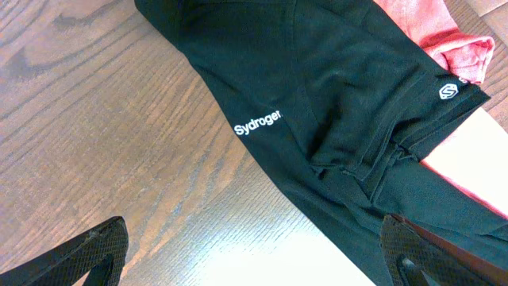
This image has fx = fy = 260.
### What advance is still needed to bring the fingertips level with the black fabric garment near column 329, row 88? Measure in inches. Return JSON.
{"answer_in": 8.8}

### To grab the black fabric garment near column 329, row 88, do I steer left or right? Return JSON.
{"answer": "right"}

